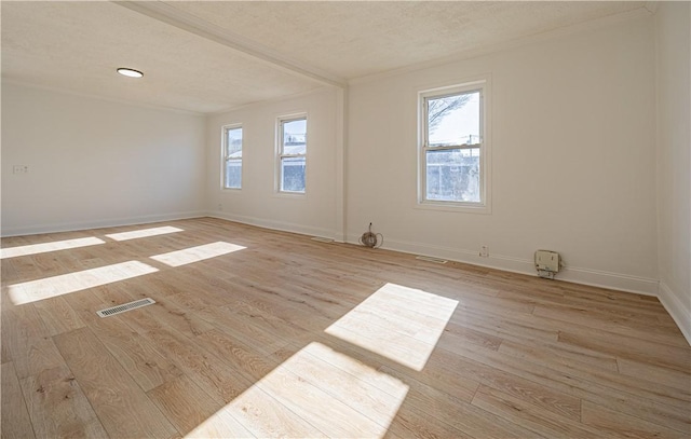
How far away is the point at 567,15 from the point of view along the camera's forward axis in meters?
3.00

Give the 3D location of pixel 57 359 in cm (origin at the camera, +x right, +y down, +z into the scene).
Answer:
(-162, 79, 180)

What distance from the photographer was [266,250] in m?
4.57

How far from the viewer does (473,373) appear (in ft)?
5.64

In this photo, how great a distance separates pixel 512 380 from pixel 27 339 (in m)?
2.89

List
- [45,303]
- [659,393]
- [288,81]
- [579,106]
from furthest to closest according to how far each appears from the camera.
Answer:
[288,81] > [579,106] > [45,303] > [659,393]

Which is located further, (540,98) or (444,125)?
(444,125)

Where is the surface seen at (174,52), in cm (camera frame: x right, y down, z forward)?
(-214, -209, 400)

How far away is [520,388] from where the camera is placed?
62.6 inches

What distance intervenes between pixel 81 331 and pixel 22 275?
1976 mm

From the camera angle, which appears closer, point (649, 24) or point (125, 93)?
point (649, 24)

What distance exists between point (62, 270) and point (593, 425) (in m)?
4.71

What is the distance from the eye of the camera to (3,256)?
407cm

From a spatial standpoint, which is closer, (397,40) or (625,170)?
(625,170)

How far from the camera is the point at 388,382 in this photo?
164 cm

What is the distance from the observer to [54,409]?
1404 mm

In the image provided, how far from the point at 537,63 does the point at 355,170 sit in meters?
2.65

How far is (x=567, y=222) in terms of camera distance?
3281mm

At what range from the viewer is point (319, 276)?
3.42 m

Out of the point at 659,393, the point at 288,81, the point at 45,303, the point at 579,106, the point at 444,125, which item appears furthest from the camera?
the point at 288,81

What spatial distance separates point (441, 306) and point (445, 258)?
162cm

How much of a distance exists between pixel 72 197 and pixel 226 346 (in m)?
6.04

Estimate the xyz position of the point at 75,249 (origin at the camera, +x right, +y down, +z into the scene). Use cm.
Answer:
(-380, 42, 449)
